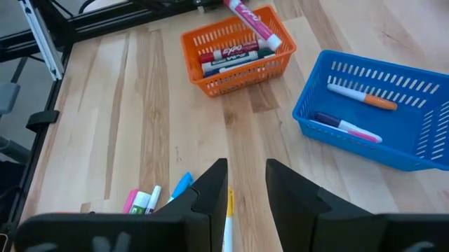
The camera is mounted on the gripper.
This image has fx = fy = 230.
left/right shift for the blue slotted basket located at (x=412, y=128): 22.0 centimeters right
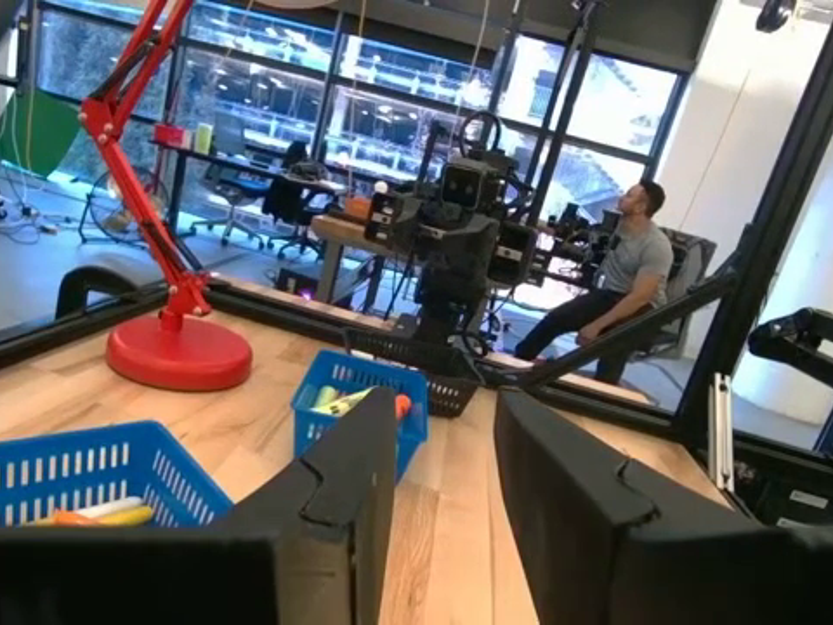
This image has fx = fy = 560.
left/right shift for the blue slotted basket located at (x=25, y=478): 22.3 centimeters left
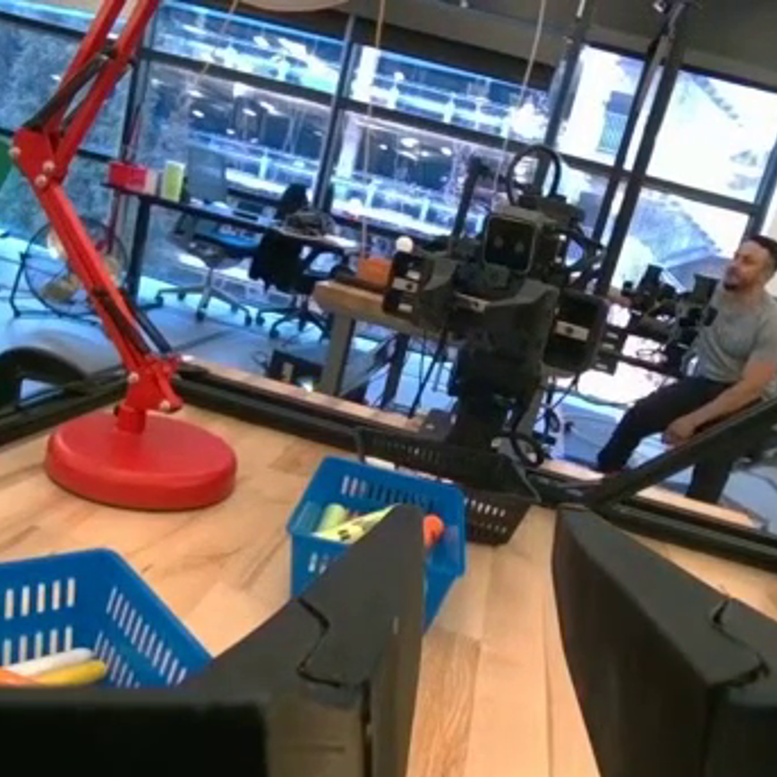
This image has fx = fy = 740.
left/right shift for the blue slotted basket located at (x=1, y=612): 20.7 centimeters left
